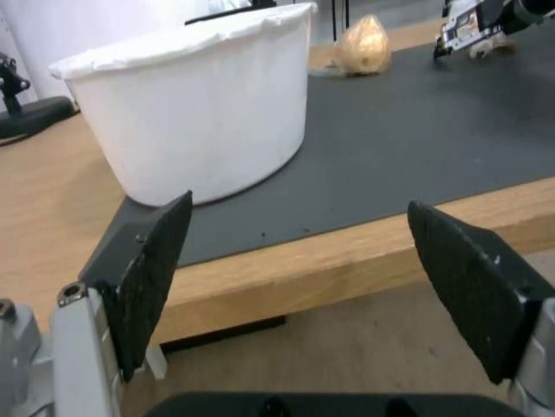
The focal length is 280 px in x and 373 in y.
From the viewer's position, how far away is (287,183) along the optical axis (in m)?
0.243

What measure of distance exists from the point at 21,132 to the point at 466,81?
0.749 m

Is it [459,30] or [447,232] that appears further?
[459,30]

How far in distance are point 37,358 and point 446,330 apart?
1.187m

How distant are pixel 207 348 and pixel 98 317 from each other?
113.4 cm

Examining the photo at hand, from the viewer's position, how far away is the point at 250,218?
8.56 inches

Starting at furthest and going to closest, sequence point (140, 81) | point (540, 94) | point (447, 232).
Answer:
point (540, 94)
point (140, 81)
point (447, 232)

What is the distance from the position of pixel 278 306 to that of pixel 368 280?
57 millimetres

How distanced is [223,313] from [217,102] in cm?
11.1

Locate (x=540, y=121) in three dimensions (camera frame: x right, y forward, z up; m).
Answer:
(0.229, 0.243, 0.057)

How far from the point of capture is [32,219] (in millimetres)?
285

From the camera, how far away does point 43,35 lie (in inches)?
26.89

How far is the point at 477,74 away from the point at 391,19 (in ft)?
9.762

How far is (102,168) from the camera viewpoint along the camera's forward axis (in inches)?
13.87

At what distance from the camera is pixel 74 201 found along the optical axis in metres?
0.299

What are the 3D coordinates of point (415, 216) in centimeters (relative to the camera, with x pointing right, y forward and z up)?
(5.9, 12.0, -0.2)

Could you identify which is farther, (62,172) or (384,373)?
(384,373)

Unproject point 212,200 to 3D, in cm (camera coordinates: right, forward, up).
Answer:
(-5.6, 24.5, 0.6)

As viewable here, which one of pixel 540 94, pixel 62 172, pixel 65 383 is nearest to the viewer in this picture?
pixel 65 383

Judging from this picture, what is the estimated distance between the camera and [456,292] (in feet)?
0.313

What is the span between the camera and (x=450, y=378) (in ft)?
2.947

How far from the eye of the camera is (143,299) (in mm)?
89

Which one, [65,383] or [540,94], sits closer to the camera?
[65,383]
